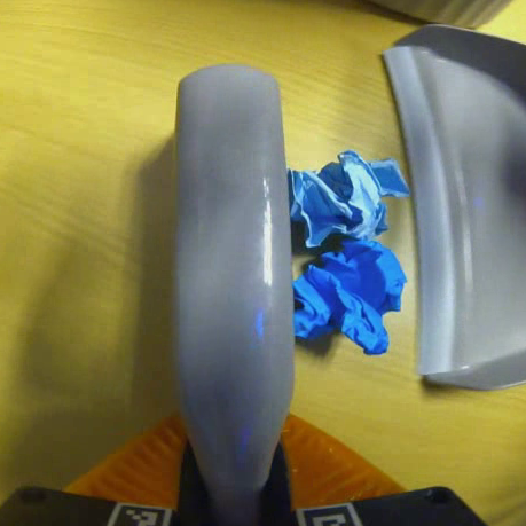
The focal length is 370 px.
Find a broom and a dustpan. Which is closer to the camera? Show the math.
Broom: pixel (232, 266), depth ≈ 10.5 cm
Dustpan: pixel (523, 210), depth ≈ 16.9 cm
Comparison: 10.5 < 16.9
Closer to the camera: broom
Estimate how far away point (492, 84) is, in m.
0.180
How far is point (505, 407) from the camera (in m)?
0.154
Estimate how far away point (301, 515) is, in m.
0.066
